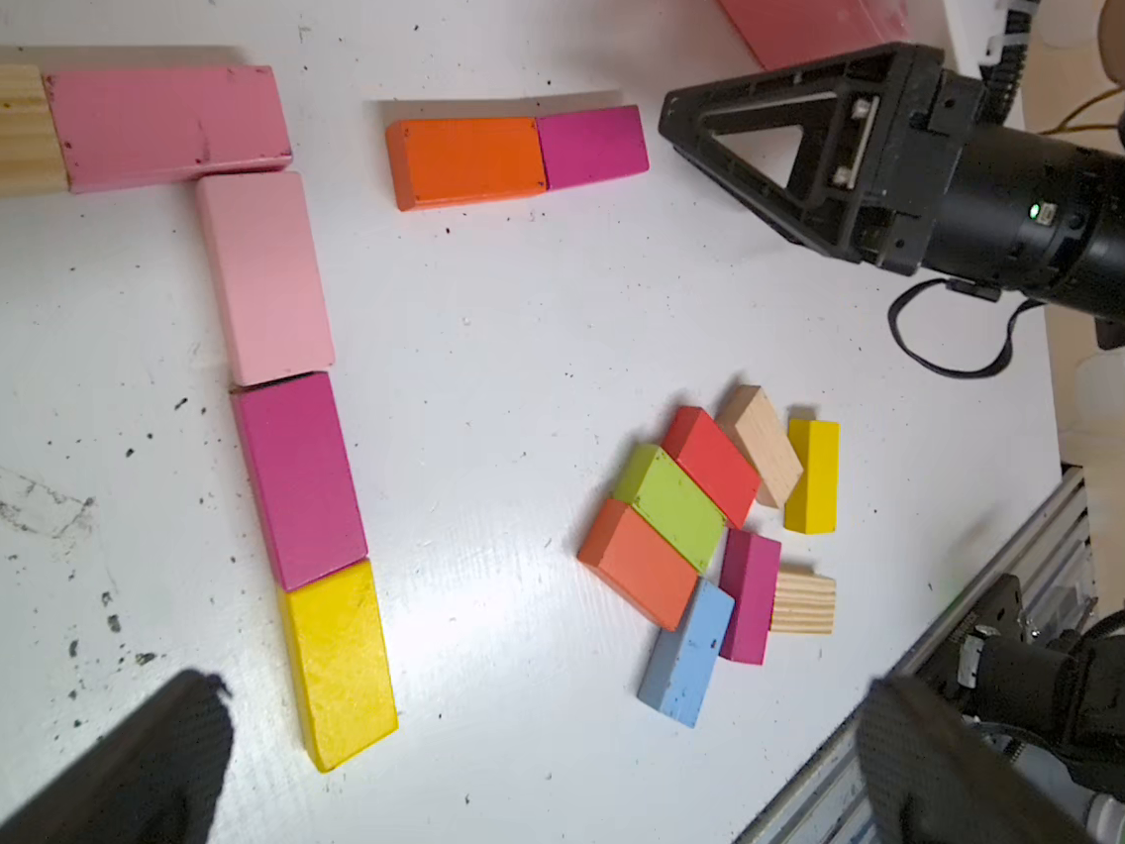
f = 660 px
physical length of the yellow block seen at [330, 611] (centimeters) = 6
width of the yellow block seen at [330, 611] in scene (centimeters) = 3
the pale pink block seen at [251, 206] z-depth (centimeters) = 21
